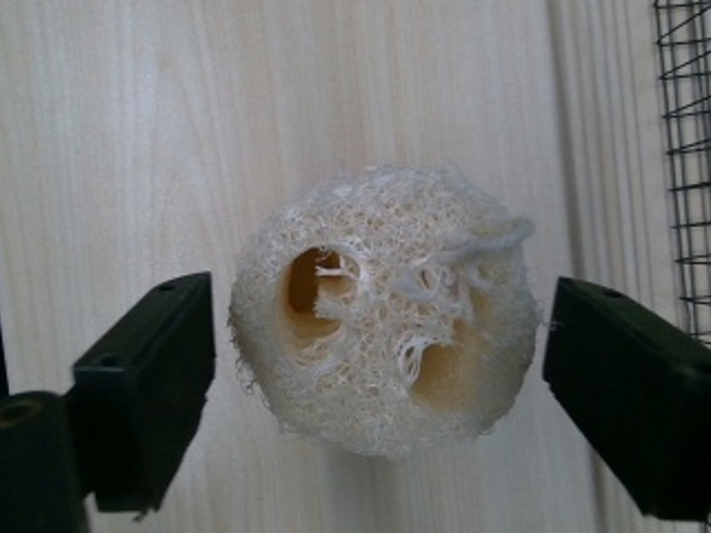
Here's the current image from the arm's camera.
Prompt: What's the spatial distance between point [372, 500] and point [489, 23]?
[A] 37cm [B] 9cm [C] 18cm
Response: C

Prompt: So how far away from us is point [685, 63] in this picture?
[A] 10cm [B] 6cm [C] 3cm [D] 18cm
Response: D

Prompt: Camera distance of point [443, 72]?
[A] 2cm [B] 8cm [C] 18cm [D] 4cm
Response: C

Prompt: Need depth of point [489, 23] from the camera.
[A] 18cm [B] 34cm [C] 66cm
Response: A

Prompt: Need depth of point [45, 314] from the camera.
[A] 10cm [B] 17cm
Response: B

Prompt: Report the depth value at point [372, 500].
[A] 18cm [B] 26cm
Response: A

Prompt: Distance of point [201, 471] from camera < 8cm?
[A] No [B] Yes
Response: A

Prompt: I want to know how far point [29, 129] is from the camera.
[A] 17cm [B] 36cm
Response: A

